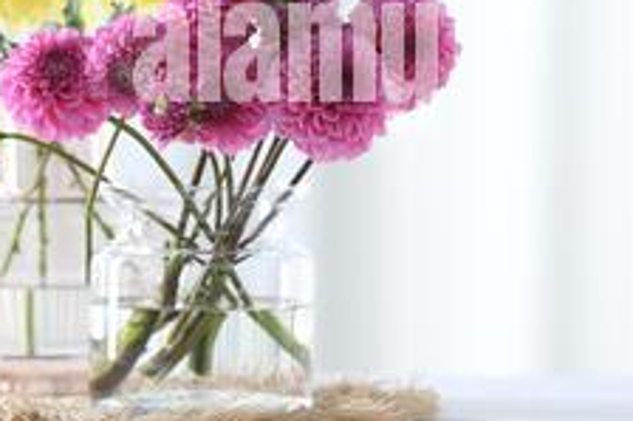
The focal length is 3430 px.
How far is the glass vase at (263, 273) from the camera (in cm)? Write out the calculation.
Endpoints: (88, 308), (314, 309)
Real size ≈ 11.0 cm
Size in pixels = √((314 − 88)² + (309 − 308)²) = 226 px
Distance from the camera = focal length × real size / size in pixels = 3430 × 11.0 / 226 = 166.9 cm
